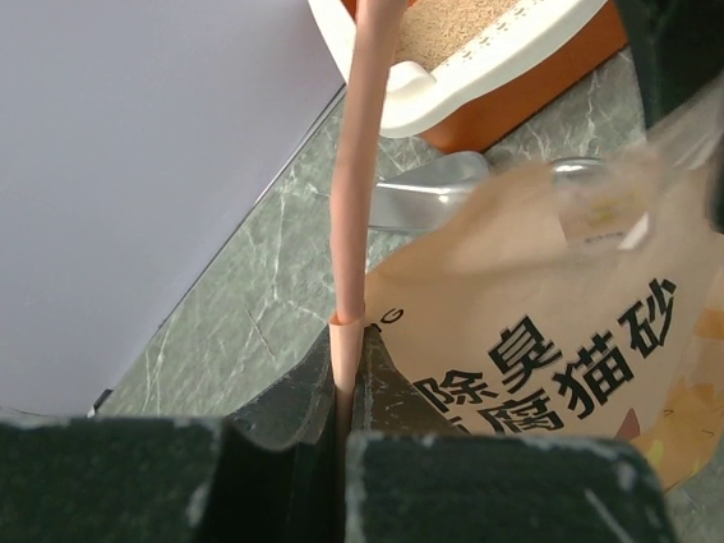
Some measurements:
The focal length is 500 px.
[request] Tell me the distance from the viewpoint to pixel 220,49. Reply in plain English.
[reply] Pixel 220,49 sits 609 mm from the camera.
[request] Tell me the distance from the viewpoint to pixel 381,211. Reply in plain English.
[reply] Pixel 381,211 sits 499 mm from the camera.
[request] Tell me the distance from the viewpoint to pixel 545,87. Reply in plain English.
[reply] Pixel 545,87 sits 433 mm from the camera.
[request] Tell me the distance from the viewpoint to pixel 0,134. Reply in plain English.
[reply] Pixel 0,134 sits 540 mm from the camera.
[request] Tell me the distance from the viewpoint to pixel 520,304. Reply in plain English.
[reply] Pixel 520,304 sits 156 mm from the camera.
